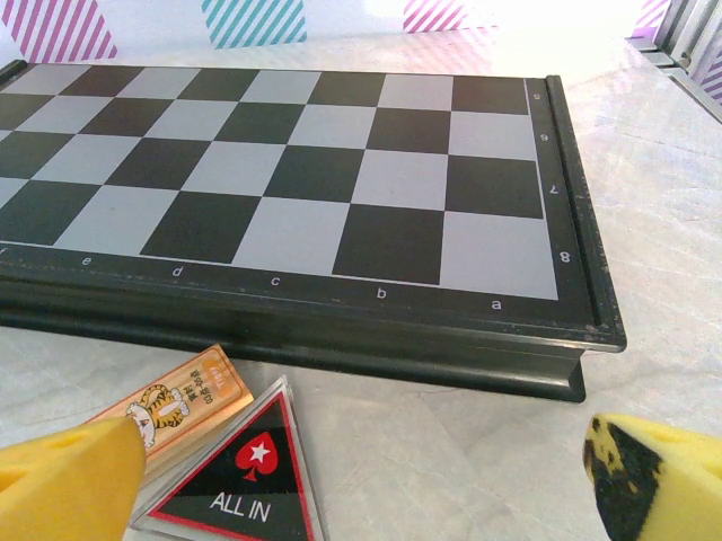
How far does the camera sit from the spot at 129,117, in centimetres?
Roughly 24.7 centimetres.
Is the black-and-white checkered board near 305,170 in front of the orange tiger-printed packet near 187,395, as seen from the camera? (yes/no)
no
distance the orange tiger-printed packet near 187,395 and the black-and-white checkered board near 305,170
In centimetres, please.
I'd say 10.9 centimetres.
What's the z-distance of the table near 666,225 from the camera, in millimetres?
228 millimetres, roughly.
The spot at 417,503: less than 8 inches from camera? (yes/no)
yes
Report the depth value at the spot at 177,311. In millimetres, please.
It's roughly 177 millimetres from the lens.
